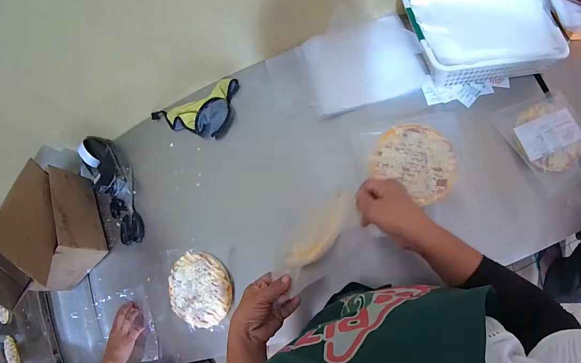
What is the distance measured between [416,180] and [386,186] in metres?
0.15

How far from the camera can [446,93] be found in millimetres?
596

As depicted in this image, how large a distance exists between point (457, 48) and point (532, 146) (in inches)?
9.25

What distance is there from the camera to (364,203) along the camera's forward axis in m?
0.40

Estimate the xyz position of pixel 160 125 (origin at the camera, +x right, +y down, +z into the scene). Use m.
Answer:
(-0.335, -0.142, 0.785)

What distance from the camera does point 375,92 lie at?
24.81 inches

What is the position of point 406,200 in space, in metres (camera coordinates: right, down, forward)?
(0.143, 0.023, 0.388)

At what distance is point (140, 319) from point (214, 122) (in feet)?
1.58

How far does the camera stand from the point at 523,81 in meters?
0.56

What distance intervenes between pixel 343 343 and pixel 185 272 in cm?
47.4

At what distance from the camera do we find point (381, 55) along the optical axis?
644mm

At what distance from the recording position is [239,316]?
435 millimetres

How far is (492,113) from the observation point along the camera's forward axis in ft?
1.82

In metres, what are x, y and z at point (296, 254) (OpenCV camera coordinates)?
(0.007, 0.105, 0.472)

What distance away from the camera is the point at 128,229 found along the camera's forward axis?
0.74 metres

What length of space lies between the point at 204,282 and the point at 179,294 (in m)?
0.07

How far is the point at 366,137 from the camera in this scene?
604 mm
